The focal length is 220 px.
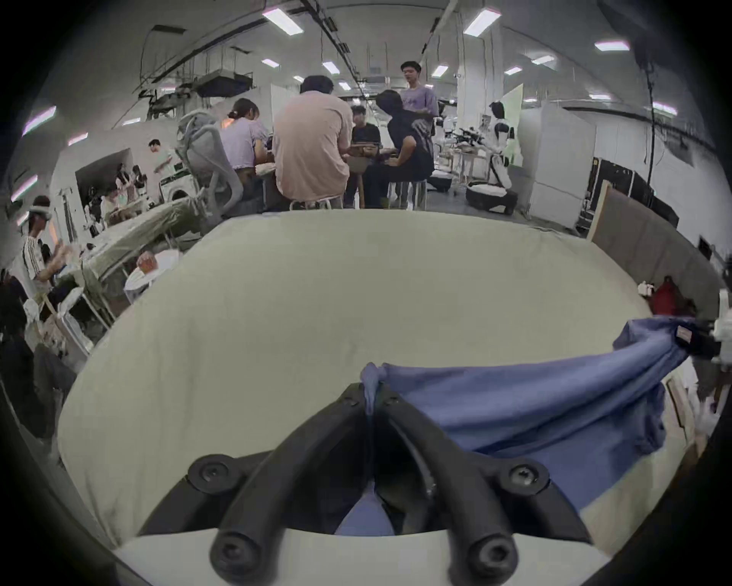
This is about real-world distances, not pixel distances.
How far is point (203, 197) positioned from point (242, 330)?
1.316 m

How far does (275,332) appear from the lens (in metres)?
0.349

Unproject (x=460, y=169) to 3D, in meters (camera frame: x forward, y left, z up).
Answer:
(3.217, -1.673, 2.210)

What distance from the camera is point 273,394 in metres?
0.259

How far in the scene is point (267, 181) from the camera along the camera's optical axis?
1.254m

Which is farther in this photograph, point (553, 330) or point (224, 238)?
point (224, 238)

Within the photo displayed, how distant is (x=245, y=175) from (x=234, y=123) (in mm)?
446

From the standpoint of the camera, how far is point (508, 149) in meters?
2.178

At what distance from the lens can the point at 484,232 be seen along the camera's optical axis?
699 mm

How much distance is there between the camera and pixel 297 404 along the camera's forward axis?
0.250 m

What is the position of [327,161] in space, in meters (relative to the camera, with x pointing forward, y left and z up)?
(1.017, 0.210, 0.710)

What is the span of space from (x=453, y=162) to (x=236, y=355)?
429.1cm

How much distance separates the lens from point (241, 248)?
0.620 m

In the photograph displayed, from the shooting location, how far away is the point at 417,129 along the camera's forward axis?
1335 mm

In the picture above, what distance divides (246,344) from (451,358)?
33.3cm

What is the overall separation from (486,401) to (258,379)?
0.288 meters

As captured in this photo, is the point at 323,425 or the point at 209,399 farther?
the point at 209,399

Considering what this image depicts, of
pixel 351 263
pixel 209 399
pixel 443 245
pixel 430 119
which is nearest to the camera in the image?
pixel 209 399

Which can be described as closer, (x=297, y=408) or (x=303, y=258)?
(x=297, y=408)

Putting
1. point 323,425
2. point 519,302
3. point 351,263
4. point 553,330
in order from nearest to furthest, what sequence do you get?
point 323,425 → point 553,330 → point 519,302 → point 351,263

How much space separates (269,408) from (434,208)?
2726 mm

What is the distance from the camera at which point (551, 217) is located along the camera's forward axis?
7.619ft

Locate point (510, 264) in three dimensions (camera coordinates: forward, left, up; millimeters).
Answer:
(528, -411, 84)
